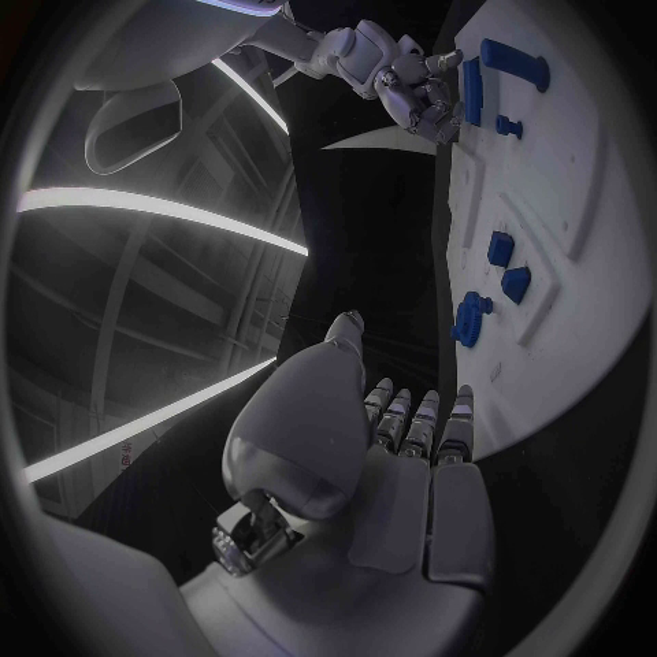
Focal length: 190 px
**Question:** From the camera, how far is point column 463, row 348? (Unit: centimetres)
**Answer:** about 22.1cm

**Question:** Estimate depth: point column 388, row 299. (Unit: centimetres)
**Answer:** about 140.7cm

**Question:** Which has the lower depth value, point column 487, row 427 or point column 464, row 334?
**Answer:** point column 487, row 427

